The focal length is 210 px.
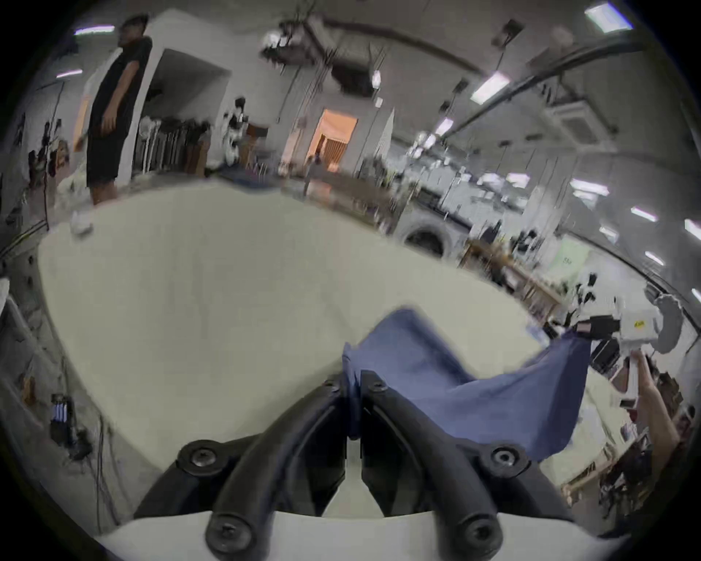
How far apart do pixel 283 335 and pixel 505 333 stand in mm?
867

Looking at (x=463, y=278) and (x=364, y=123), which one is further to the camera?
(x=364, y=123)

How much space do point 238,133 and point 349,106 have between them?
4.060 meters

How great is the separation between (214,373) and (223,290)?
0.170 metres

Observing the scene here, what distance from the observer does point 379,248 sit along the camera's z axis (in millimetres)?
961

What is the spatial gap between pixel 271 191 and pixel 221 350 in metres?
1.093

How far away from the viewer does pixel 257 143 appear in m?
4.244

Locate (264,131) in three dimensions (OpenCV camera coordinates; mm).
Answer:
(-2253, -3889, 4200)

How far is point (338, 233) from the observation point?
90.6 centimetres

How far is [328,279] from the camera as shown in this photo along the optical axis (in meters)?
0.533

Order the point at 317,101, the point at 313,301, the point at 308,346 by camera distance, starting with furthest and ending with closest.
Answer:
the point at 317,101, the point at 313,301, the point at 308,346

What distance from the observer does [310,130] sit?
17.499 ft

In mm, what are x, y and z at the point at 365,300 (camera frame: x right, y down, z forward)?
(37, 49, 519)

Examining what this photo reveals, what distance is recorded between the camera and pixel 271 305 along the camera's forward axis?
0.369m

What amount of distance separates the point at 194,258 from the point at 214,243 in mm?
87

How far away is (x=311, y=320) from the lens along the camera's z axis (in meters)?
0.382

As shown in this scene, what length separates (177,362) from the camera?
0.667 feet

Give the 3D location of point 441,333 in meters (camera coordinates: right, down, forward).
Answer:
(0.246, 0.142, 0.522)

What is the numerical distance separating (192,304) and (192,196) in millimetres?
613

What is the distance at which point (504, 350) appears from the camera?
22.88 inches

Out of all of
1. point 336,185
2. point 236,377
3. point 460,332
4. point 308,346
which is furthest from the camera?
point 336,185

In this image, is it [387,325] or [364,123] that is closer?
[387,325]

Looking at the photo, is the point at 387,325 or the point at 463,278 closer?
the point at 387,325
